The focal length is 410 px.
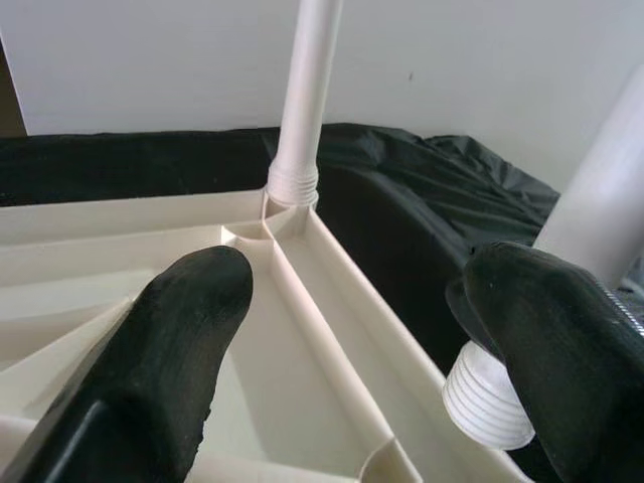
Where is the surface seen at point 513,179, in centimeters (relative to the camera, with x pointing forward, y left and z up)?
(74.2, -34.0, 11.0)

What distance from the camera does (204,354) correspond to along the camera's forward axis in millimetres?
73

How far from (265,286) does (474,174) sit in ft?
1.625

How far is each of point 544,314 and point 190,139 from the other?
1.766 feet

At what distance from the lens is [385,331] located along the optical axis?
285 mm

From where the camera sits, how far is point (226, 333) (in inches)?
3.35

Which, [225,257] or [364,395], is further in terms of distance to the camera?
[364,395]

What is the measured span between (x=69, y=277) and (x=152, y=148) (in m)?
0.265

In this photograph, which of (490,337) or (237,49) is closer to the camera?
(490,337)

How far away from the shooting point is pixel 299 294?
30.9 centimetres

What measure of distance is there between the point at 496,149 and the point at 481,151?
2.04 inches

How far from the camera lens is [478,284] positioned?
95 mm

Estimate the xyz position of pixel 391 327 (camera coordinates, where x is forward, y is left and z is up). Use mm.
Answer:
(279, -45, -59)

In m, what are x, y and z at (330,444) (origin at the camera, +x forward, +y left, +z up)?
(0.237, -0.003, -0.118)

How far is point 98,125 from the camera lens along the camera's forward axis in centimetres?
46.6

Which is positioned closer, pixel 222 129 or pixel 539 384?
pixel 539 384

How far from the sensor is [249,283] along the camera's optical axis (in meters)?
0.096

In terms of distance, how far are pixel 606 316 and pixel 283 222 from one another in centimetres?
31.8

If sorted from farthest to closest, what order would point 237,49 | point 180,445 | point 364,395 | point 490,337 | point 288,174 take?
point 237,49
point 288,174
point 364,395
point 490,337
point 180,445

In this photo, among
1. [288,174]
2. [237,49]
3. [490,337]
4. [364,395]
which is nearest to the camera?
[490,337]

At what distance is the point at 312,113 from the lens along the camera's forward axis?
342 mm

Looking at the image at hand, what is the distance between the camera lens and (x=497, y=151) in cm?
82.4

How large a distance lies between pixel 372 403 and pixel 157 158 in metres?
0.407
